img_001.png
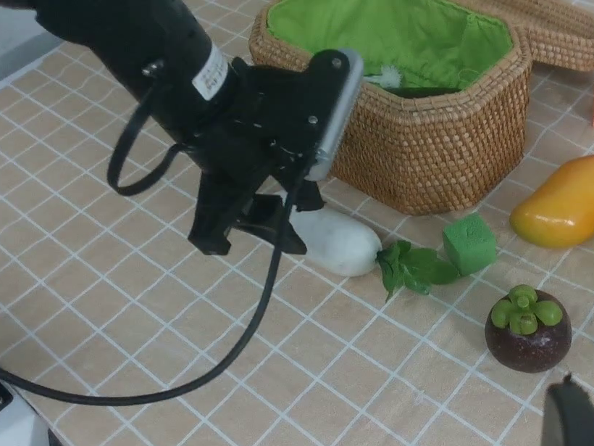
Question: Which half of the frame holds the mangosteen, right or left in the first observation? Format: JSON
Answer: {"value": "right"}

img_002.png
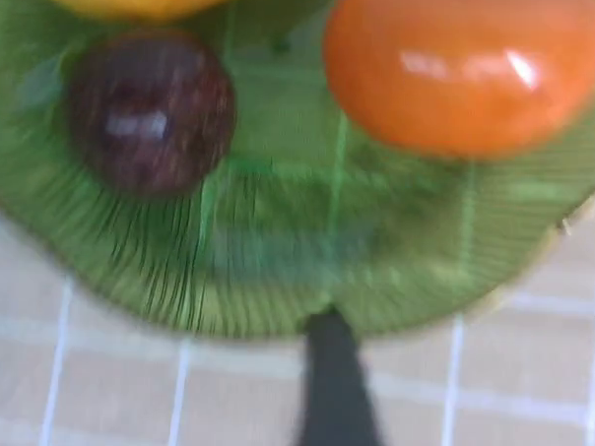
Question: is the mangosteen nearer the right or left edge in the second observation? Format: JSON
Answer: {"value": "left"}

